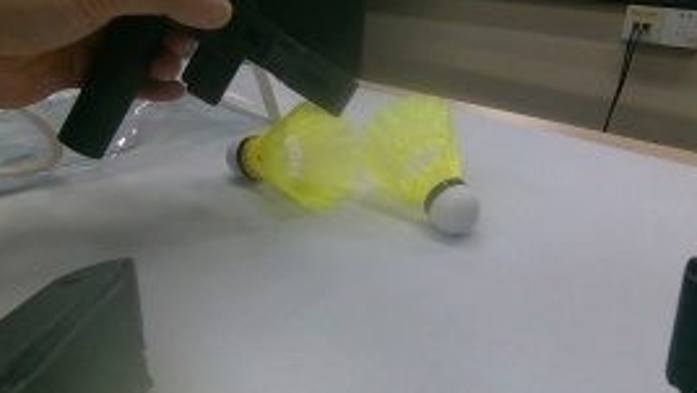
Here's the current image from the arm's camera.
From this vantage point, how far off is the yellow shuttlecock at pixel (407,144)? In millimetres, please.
That's 318 mm.
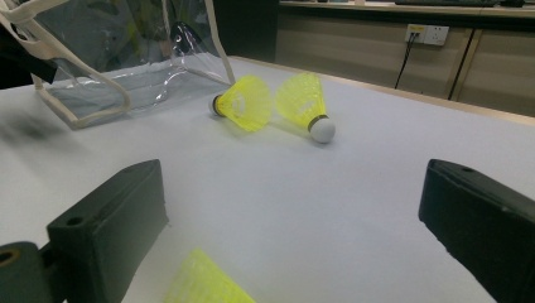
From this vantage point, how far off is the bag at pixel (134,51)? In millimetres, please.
That's 404 mm.
